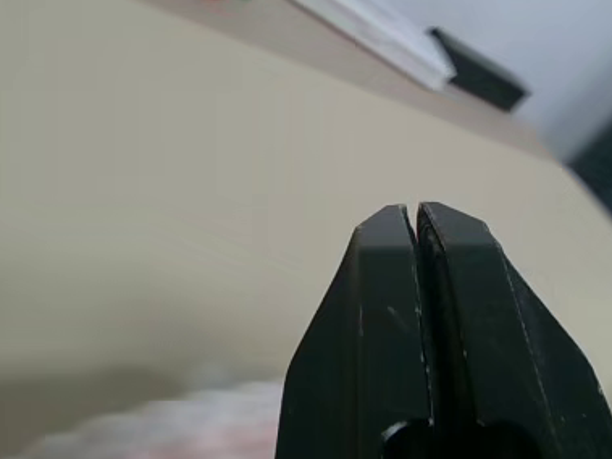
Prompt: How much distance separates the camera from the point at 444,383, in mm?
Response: Approximately 66 mm

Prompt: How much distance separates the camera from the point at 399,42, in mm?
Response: Approximately 600 mm

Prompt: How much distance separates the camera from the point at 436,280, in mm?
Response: Approximately 71 mm

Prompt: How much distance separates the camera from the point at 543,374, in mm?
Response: Approximately 63 mm

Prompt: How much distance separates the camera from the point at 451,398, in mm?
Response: Approximately 64 mm

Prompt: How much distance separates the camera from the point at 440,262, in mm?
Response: Approximately 73 mm

